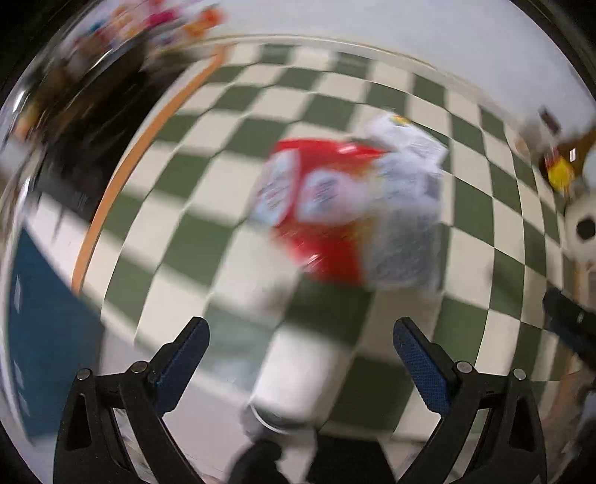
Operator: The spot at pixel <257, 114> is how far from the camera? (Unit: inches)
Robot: The spot at pixel <257, 114> sits about 13.1in away.
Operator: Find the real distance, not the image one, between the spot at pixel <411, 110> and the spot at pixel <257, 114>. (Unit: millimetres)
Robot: About 280mm, straight-line.
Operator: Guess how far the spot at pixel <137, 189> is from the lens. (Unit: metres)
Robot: Roughly 0.294m.
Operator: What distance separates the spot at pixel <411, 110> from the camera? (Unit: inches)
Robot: 13.3in, roughly.
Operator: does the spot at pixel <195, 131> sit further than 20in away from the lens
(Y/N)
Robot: N.
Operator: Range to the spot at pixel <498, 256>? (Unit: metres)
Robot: Depth: 0.251m.
